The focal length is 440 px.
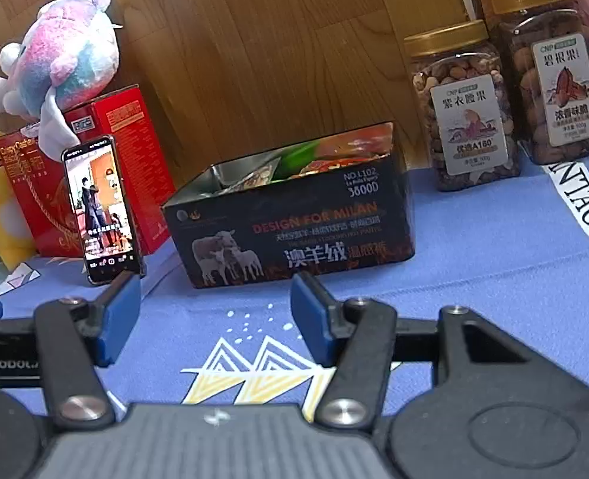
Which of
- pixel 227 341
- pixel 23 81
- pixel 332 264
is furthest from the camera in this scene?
pixel 23 81

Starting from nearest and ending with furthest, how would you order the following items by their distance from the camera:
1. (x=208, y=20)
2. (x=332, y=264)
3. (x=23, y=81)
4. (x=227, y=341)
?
1. (x=227, y=341)
2. (x=332, y=264)
3. (x=23, y=81)
4. (x=208, y=20)

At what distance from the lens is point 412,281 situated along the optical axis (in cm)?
30.6

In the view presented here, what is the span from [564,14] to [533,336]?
0.941 feet

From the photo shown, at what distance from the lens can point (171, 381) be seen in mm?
279

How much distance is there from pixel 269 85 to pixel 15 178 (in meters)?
0.368

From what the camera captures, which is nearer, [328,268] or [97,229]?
[328,268]

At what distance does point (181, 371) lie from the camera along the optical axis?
0.288m

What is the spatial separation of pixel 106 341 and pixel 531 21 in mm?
407

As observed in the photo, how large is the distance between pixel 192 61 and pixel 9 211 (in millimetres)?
345

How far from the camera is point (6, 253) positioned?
0.568 metres

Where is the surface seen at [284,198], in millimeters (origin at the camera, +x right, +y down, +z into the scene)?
(-8, -30, 332)

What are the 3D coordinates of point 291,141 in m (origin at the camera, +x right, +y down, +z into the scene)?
(-0.002, -0.121, 0.542)

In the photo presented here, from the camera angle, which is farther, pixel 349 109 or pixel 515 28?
pixel 349 109

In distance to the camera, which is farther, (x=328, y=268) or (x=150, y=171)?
(x=150, y=171)

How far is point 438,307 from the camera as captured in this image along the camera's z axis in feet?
0.872

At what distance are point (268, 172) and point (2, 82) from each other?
39.7 centimetres

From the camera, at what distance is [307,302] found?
0.378ft

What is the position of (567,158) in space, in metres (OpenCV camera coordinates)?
(0.267, -0.065, 0.364)

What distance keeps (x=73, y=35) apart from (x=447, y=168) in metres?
0.422

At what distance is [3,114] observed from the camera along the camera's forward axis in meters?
0.607

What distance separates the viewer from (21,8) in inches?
19.75

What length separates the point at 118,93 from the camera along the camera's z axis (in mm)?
469
